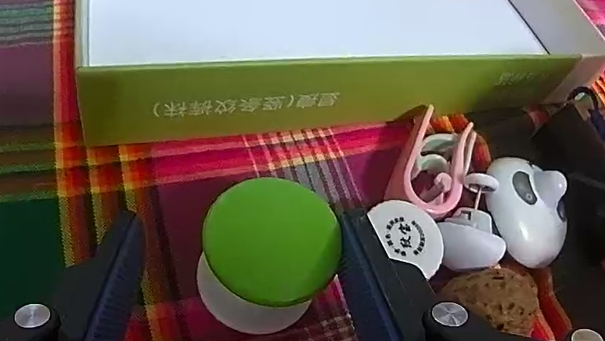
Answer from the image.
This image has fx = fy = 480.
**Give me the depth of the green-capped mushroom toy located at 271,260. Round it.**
Around 10 cm

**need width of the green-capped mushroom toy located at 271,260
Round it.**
Around 3 cm

